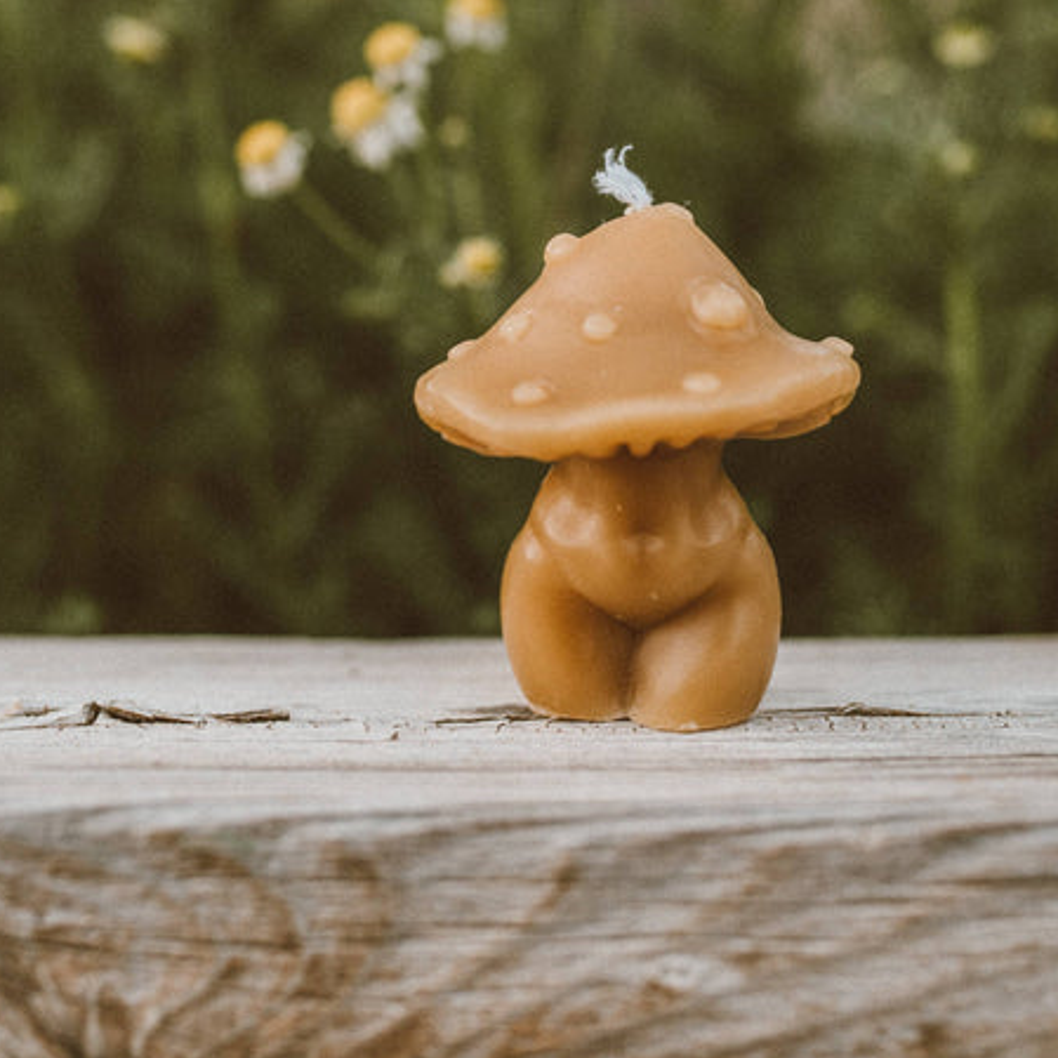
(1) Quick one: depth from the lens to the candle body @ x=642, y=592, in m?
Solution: 0.288
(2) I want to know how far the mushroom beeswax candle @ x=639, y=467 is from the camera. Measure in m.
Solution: 0.287
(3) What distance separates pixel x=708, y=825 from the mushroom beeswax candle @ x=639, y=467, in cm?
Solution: 5.2
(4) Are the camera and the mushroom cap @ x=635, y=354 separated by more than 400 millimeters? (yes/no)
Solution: no
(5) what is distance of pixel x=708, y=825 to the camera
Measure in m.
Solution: 0.247
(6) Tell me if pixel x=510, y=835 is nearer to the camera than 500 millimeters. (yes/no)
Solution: yes
